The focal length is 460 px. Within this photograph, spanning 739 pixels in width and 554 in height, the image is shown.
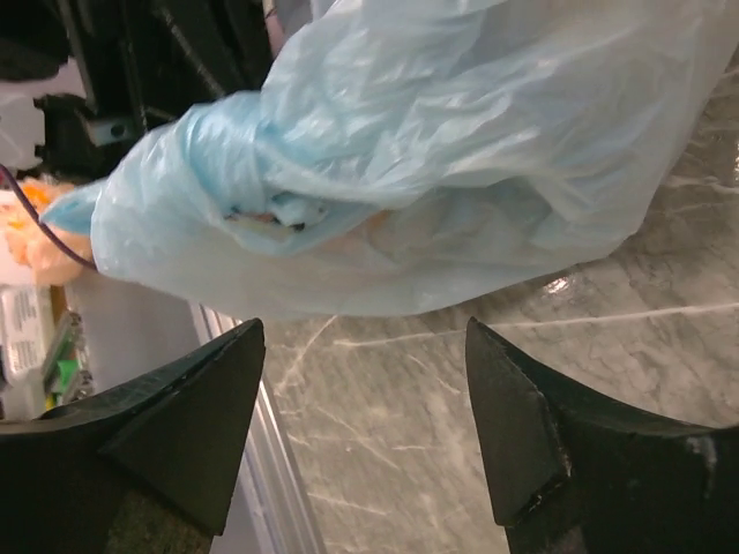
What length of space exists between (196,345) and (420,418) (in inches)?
12.95

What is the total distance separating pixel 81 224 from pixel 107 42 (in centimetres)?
8.0

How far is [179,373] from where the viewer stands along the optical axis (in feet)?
0.319

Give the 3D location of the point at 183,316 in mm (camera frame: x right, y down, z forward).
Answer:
(-240, 52, 556)

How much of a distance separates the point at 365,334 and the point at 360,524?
0.149 metres

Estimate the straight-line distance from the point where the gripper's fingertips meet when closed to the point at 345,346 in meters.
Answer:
0.214

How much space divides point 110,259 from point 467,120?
15.0 centimetres

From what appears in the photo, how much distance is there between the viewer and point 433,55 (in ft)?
0.416

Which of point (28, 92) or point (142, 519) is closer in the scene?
point (142, 519)

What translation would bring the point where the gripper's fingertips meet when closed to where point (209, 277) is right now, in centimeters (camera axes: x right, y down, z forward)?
(-6.6, -1.7, 4.3)

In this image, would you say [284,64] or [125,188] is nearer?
[284,64]

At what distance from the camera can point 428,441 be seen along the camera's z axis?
305 mm

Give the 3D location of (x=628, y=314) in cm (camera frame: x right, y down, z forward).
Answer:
(12.3, 2.0, 22.1)

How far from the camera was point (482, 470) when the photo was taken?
0.911ft

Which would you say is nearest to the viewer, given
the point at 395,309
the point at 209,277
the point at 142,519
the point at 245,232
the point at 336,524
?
the point at 142,519

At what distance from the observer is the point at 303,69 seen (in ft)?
0.449

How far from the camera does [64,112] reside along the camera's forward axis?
451mm

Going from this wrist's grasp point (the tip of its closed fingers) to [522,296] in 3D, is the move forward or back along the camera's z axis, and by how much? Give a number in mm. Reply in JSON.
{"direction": "forward", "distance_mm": 110}

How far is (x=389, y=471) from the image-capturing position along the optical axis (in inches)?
12.96

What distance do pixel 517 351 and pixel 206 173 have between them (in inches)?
4.39

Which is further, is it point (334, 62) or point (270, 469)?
point (270, 469)

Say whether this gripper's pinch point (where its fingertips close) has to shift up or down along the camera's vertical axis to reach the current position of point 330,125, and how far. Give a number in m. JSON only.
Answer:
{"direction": "up", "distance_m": 0.064}

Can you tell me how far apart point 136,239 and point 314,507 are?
0.997ft

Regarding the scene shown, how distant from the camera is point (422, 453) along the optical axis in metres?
0.309

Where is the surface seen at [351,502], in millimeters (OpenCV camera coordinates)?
(-21, 180, 357)

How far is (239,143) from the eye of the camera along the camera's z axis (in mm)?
144

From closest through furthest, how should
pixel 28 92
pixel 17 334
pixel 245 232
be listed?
pixel 245 232
pixel 28 92
pixel 17 334
